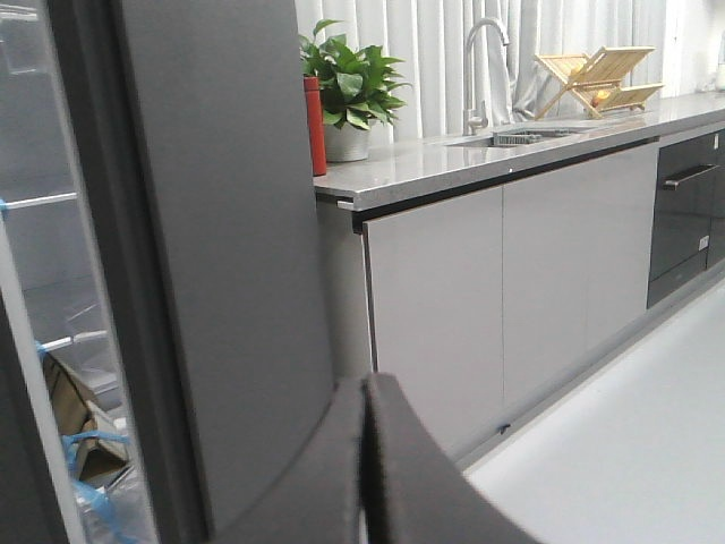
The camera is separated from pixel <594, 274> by 1.9 meters.
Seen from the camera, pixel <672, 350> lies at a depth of 2.2 meters.
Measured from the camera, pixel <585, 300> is 1.9 meters away.
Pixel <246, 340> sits 0.9 meters from the camera.
